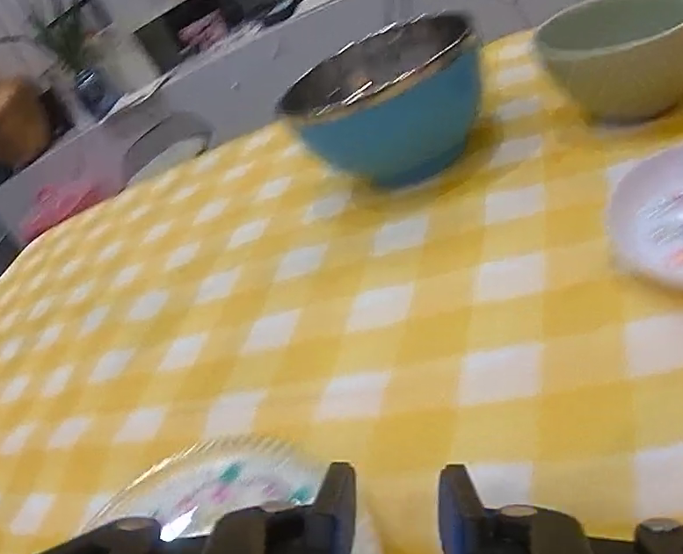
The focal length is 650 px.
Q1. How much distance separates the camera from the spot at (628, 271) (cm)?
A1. 23.8

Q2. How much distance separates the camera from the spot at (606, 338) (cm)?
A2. 22.0

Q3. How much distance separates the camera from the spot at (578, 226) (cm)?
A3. 27.4

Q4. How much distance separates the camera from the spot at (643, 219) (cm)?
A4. 25.6

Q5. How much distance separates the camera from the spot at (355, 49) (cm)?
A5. 42.2

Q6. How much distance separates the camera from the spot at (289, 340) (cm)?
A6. 31.9

